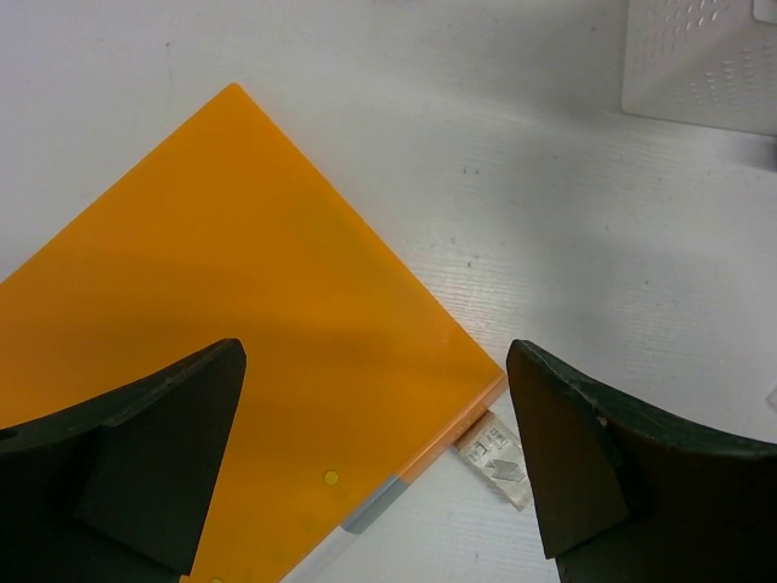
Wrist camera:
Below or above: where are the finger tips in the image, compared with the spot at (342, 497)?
In the image, the finger tips are above the spot at (342, 497).
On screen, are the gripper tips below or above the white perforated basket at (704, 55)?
In the photo, the gripper tips are below the white perforated basket at (704, 55).
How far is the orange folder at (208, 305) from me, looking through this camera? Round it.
The z-distance from the camera to the orange folder is 27 centimeters.
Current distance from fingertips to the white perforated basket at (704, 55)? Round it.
The white perforated basket is located 23 centimeters from the end effector's fingertips.
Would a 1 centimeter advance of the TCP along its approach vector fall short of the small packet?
Yes.
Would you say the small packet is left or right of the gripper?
The small packet lies to the gripper's right.
